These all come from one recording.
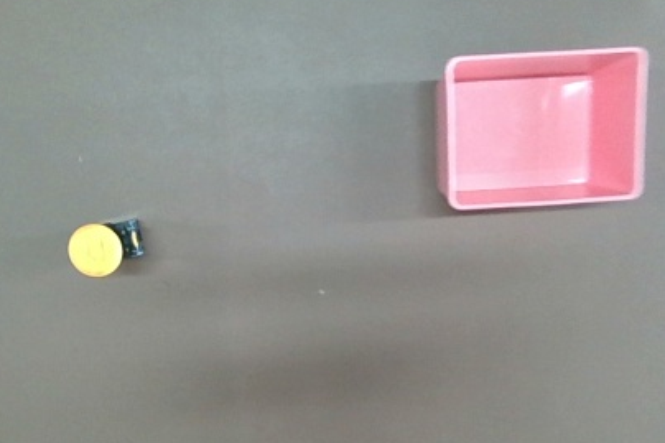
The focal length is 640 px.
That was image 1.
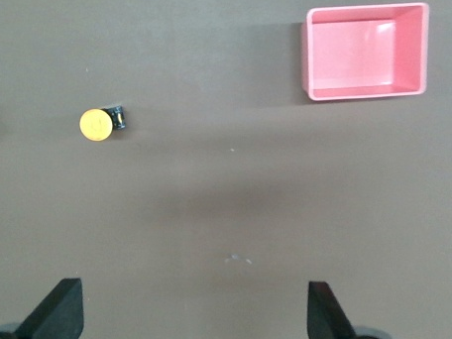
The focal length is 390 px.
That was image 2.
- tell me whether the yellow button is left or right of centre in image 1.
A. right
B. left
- B
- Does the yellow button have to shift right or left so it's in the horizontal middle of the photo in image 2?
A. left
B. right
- B
